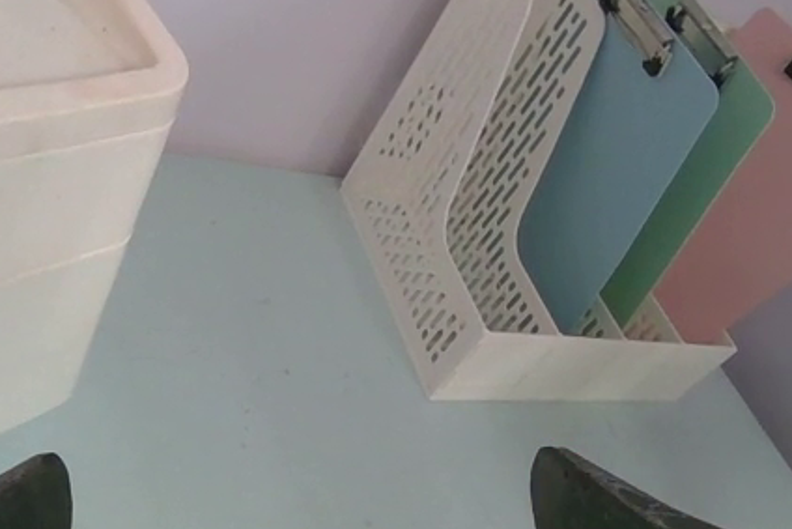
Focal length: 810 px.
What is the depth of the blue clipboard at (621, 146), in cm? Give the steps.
Physical span ≈ 23.8 cm
Edges: (585, 315), (652, 10)
Span in the image = √((652 − 585)² + (315 − 10)²) = 312 px
Distance = focal length × physical span / span in the image = 810 × 23.8 / 312 = 61.8 cm
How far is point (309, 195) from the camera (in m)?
0.778
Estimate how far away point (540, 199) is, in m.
0.708
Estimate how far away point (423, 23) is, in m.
0.700
